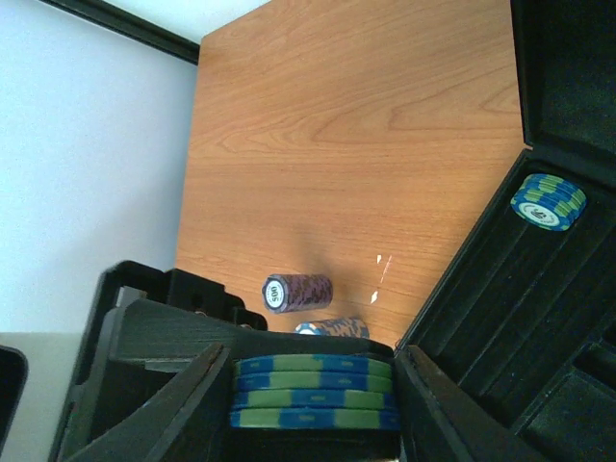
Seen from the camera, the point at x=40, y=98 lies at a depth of 55.6 centimeters.
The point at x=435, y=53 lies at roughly 35.2 centimeters from the camera.
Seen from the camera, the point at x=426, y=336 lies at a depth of 32.0 centimeters.
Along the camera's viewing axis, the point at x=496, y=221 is 28.7 centimeters out.
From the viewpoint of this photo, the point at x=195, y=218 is 63.3 centimeters away.
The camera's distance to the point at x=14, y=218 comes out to 54.5 centimeters.
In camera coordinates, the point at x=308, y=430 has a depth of 8.2 centimeters.
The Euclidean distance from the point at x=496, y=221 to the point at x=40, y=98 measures 63.5 centimeters.
